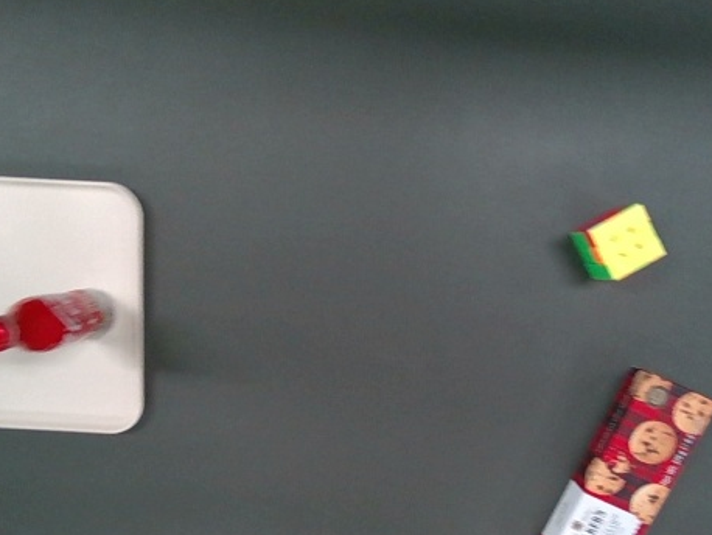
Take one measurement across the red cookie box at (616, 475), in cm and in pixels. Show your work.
True size ≈ 9.5 cm
Edge pixels: (586, 459), (664, 501)
Apparent size = sqrt((664 - 586)^2 + (501 - 459)^2) = 89 px
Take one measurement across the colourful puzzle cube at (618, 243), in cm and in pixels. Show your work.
True size ≈ 6.0 cm
Edge pixels: (605, 217), (632, 271)
Apparent size = sqrt((632 - 605)^2 + (271 - 217)^2) = 60 px
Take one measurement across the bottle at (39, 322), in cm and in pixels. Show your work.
True size ≈ 4.8 cm
Edge pixels: (35, 298), (44, 350)
Apparent size = sqrt((44 - 35)^2 + (350 - 298)^2) = 53 px
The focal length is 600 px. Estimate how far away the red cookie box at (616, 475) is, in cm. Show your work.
Depth = focal length * true size / apparent size = 600 * 9.5 / 89 = 64.0 cm
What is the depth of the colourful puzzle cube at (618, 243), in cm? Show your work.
Depth = focal length * true size / apparent size = 600 * 6.0 / 60 = 60.0 cm
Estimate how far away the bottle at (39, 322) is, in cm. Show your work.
Depth = focal length * true size / apparent size = 600 * 4.8 / 53 = 54.3 cm
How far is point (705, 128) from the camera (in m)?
0.62
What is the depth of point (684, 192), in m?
0.63
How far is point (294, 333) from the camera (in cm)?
64.9
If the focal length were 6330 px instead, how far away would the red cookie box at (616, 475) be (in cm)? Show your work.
Depth = focal length * true size / apparent size = 6330 * 9.5 / 89 = 675.7 cm
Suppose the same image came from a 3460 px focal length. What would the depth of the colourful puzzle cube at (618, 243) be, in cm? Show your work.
Depth = focal length * true size / apparent size = 3460 * 6.0 / 60 = 346.0 cm
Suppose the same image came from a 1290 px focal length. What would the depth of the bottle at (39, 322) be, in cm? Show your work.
Depth = focal length * true size / apparent size = 1290 * 4.8 / 53 = 116.8 cm
